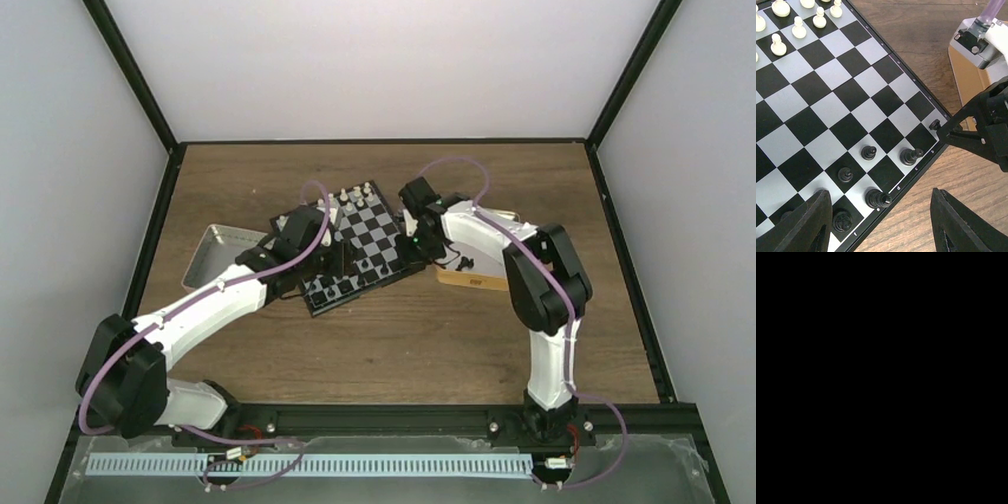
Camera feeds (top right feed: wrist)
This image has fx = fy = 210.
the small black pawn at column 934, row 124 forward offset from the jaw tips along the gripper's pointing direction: 16.2 centimetres
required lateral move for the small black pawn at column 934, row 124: right
